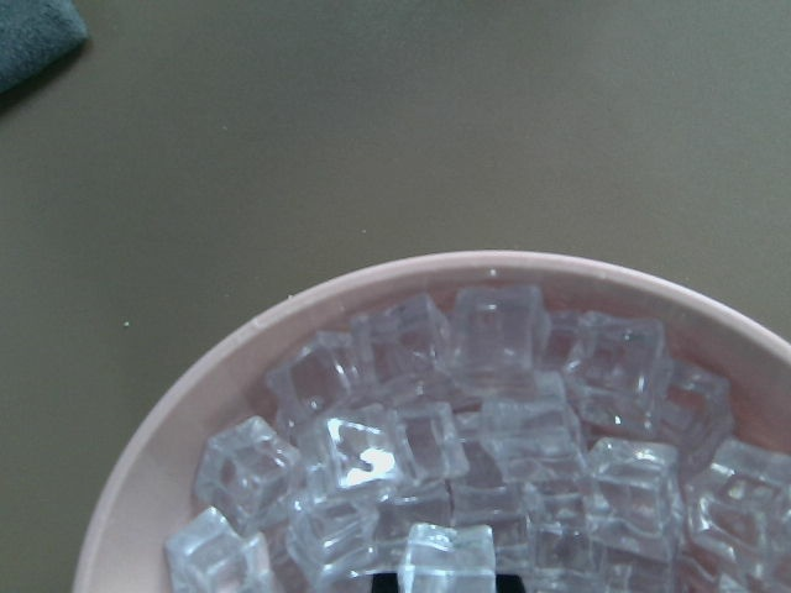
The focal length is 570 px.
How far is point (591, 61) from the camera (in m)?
0.213
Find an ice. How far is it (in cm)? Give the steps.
Location: (249, 470)
Edges: (208, 440), (285, 504)
Size in pixels = √((285 − 208)² + (504 − 440)²) = 100 px
Real size ≈ 2.8 cm
Depth = focal length × real size ÷ size in pixels = 570 × 2.8 ÷ 100 = 16.0 cm
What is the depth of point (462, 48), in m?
0.219
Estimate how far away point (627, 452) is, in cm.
15.0
